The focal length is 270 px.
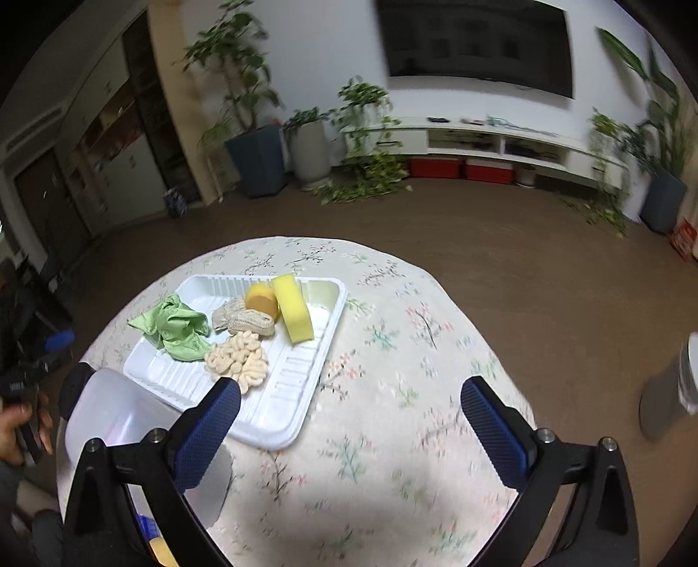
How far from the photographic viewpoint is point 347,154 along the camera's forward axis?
4.906 feet

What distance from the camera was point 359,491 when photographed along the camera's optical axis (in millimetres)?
171

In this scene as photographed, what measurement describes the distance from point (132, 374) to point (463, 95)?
2.034 metres

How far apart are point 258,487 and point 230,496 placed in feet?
0.101

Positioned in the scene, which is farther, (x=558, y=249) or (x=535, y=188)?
(x=535, y=188)

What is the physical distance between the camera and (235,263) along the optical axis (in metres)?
0.416

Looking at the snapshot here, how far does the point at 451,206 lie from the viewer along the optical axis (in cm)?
133.1

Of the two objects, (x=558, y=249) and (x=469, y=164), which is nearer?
(x=558, y=249)

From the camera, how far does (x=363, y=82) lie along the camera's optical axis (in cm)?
132.1

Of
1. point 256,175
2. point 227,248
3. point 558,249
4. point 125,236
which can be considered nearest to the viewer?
point 227,248

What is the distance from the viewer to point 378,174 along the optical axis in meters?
1.513

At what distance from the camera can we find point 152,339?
289 millimetres

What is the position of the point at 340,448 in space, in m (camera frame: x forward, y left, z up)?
(0.199, 0.008, -0.121)

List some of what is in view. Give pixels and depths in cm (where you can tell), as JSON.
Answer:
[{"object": "tray", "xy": [300, 393]}, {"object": "counter", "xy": [392, 435], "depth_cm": 20.0}]

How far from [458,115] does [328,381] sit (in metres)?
1.887

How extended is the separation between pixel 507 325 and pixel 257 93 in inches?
80.99

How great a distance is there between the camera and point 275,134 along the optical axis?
62.98 inches

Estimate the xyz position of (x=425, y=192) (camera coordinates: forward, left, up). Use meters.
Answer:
(1.470, -0.452, 0.663)
